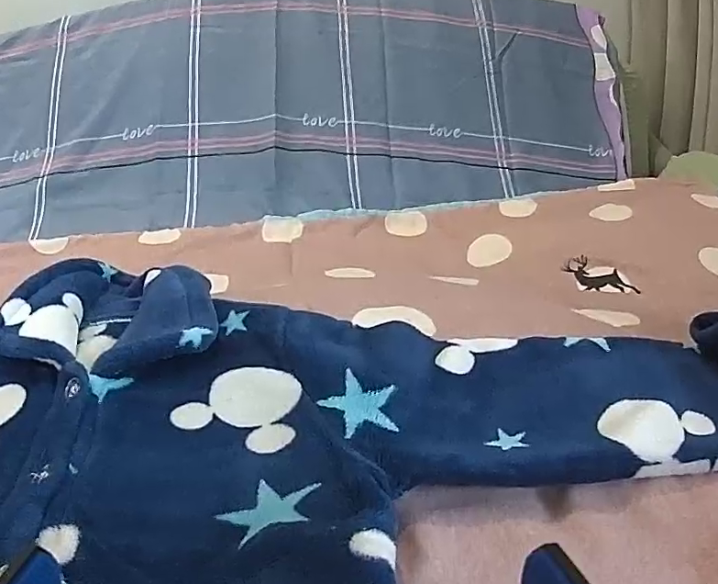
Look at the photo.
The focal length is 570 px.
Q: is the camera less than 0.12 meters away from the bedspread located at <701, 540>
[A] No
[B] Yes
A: A
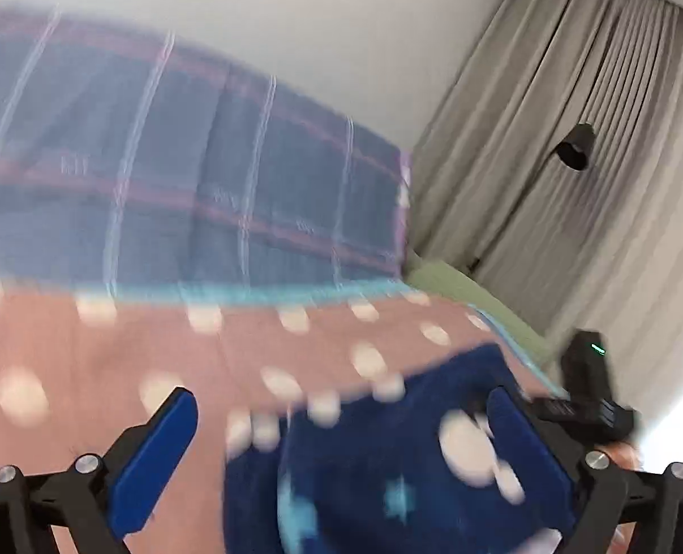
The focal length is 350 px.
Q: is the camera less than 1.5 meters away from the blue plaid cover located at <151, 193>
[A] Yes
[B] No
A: A
